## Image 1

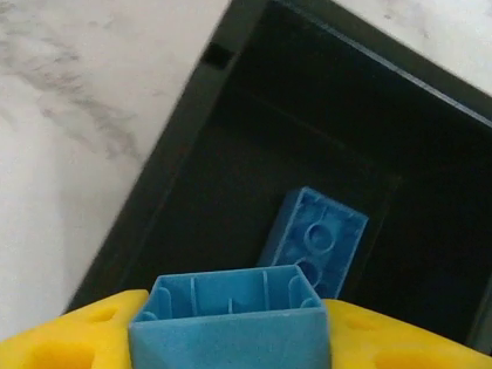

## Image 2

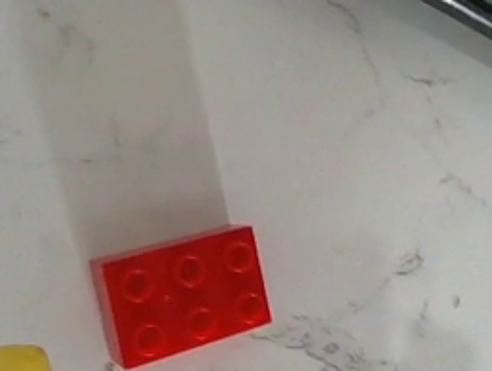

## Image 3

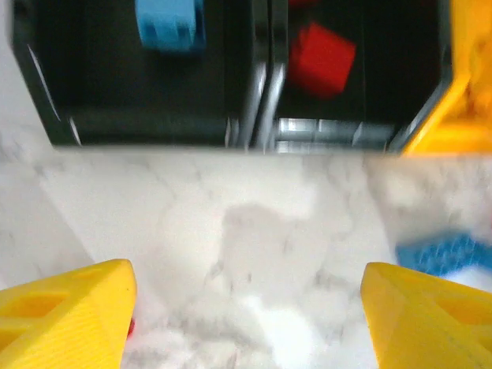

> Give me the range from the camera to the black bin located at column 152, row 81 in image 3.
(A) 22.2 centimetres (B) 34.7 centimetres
A
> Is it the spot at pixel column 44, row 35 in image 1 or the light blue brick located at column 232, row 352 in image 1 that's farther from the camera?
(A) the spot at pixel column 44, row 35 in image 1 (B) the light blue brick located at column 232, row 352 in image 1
A
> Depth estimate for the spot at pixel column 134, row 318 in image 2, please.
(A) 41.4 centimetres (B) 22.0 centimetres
B
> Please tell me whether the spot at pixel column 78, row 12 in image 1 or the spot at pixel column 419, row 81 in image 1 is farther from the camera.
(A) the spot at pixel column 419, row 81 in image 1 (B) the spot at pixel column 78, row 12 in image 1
B
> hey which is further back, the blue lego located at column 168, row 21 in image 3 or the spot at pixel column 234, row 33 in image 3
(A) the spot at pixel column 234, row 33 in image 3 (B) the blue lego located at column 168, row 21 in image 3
A
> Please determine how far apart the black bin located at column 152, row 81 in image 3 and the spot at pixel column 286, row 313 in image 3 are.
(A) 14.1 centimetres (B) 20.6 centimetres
B
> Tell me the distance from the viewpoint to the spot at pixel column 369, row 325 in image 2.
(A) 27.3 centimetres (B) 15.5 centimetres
A
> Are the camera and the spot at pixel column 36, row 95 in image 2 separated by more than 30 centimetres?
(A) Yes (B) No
B
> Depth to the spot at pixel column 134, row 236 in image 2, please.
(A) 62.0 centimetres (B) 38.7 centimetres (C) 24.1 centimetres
C
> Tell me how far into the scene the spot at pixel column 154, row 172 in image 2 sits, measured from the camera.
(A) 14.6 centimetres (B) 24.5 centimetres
B
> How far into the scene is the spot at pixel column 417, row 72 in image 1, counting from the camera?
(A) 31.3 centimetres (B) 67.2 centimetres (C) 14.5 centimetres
C
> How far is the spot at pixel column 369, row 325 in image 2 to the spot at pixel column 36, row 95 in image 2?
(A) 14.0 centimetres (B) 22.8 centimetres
A
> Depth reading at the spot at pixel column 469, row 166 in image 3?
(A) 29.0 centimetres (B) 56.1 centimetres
A
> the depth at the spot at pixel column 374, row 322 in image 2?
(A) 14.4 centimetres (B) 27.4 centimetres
B
